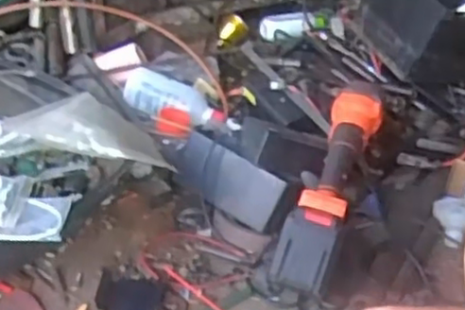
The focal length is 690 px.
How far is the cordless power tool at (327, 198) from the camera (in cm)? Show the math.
Opposite edges: (365, 87), (292, 290)
Physical size across the view ≈ 29.5 cm
Apparent size = √((365 - 292)² + (290 - 87)²) = 216 px
Depth = focal length × physical size / apparent size = 690 × 29.5 / 216 = 94.2 cm
